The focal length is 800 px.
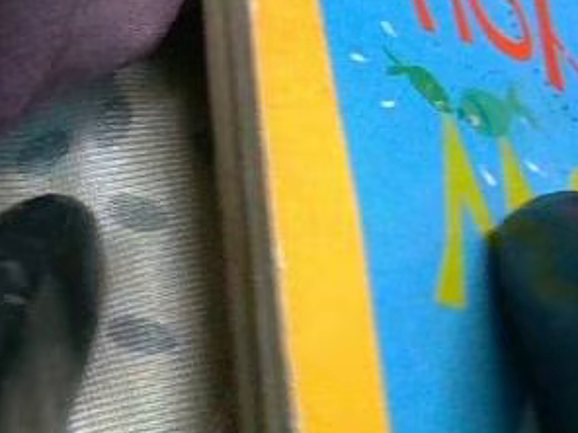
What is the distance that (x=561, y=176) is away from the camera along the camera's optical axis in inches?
5.14

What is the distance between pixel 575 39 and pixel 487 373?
8.5 cm

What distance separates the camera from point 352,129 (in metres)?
0.10

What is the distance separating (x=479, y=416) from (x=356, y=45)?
5.2 centimetres

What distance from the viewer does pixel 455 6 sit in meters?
0.13

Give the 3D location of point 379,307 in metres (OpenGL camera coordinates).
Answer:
(0.010, -0.010, -0.093)

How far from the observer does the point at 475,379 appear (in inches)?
3.82

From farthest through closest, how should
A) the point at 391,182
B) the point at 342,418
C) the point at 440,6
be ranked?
the point at 440,6, the point at 391,182, the point at 342,418

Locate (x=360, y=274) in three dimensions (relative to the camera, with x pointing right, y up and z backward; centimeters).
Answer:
(0.8, -0.7, -9.3)

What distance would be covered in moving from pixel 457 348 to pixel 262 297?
26 mm

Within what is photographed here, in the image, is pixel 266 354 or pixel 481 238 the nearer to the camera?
pixel 266 354

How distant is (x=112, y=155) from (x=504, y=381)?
0.06 m

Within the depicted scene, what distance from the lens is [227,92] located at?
101 millimetres

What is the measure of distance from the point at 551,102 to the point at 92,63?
8.1 cm

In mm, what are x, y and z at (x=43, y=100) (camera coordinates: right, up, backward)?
(-31, 15, -100)

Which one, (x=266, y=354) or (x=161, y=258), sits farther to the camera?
(x=161, y=258)

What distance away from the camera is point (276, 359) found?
83 millimetres

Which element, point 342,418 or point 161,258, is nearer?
point 342,418

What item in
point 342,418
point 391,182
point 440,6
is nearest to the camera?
point 342,418

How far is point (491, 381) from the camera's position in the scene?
3.88 inches

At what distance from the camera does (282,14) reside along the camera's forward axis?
0.10 m

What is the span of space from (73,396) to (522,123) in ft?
0.27

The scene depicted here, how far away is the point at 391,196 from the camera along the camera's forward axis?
0.335ft
